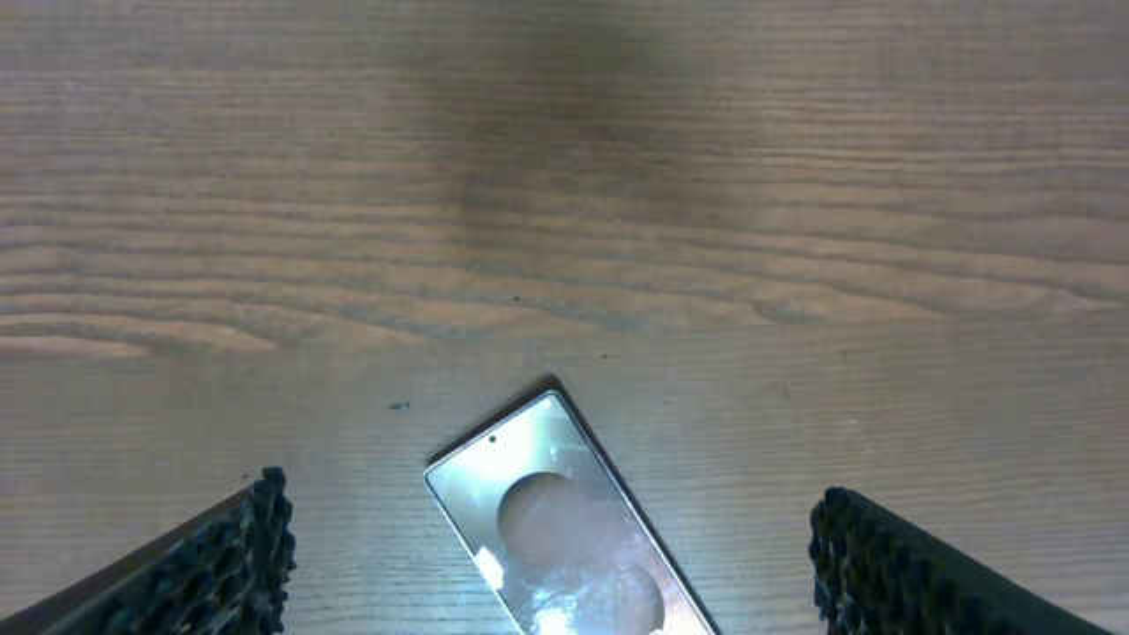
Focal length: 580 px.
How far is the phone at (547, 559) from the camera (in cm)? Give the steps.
True size ≈ 7.9 cm
Edges: (495, 592), (634, 505)
Size in the image = √((634 − 495)² + (592 − 505)²) = 164 px
Depth = focal length × true size / size in the image = 580 × 7.9 / 164 = 27.9 cm
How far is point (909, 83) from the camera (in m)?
0.310
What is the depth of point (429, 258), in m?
0.286
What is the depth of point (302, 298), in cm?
28.1
